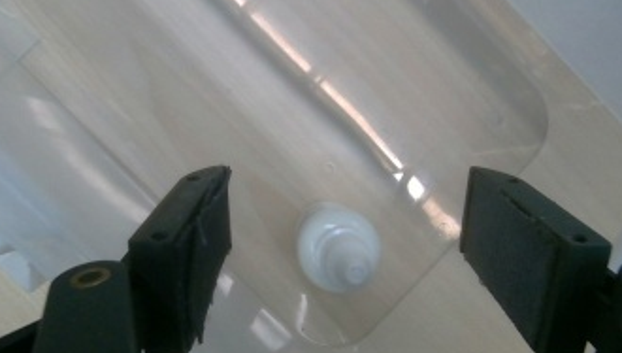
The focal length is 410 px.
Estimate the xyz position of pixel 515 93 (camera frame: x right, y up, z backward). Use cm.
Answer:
(10.6, 4.3, -21.1)

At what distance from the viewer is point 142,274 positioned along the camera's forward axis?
0.07m

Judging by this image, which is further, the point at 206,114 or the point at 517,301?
the point at 206,114

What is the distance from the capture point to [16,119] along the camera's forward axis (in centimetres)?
19.1

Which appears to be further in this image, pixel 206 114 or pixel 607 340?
pixel 206 114

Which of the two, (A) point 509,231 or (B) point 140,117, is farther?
(B) point 140,117

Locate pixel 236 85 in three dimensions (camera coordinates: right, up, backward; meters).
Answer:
(-0.036, 0.044, -0.199)

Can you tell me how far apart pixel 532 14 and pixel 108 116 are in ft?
0.72

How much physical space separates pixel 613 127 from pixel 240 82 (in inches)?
7.75

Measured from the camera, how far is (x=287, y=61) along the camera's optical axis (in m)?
0.20

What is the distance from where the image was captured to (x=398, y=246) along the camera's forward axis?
20.8 cm

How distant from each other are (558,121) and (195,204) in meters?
0.20

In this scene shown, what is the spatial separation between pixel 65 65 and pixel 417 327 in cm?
21.5

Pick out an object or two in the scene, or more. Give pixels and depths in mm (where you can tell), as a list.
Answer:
- small white bottle (340, 248): 192 mm
- clear plastic box (475, 82)

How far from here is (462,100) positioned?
8.21 inches

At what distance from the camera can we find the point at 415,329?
21.0 centimetres

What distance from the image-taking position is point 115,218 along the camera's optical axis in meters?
0.20

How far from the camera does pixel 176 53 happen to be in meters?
0.20
